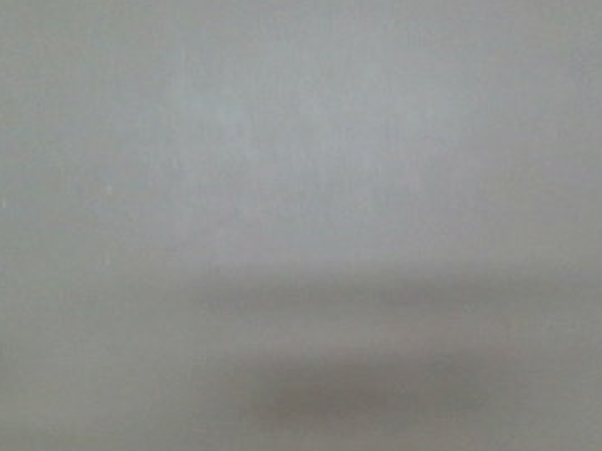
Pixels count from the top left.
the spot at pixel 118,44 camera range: 0.546 meters.
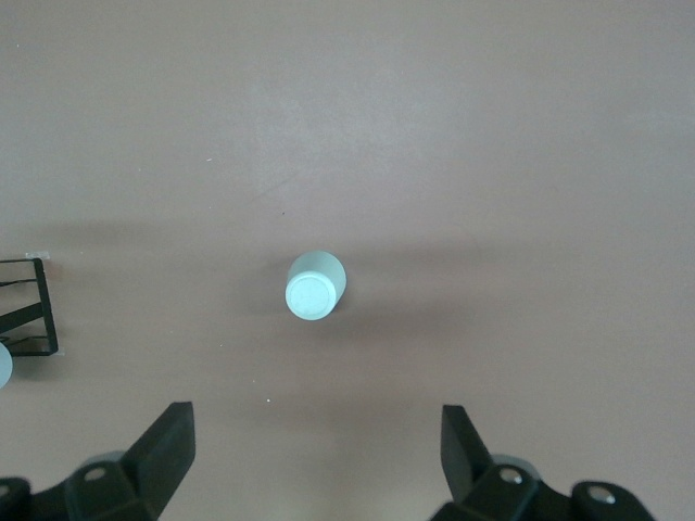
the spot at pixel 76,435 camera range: 0.587 meters.
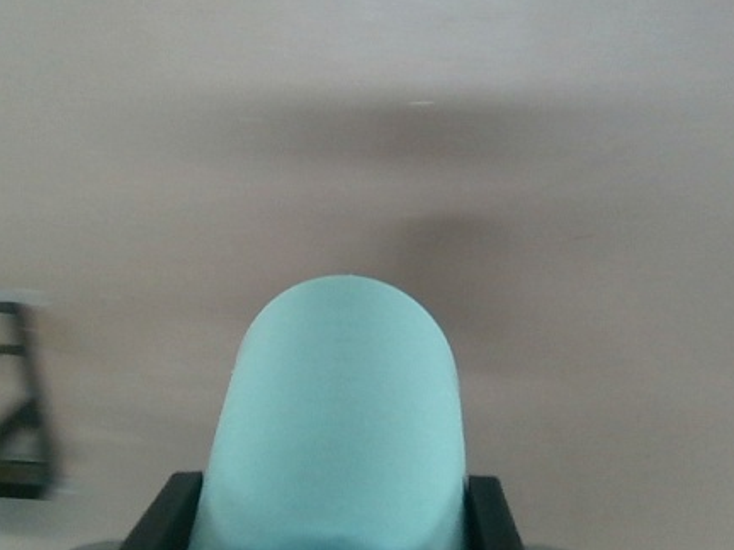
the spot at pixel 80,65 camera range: 0.340 meters.
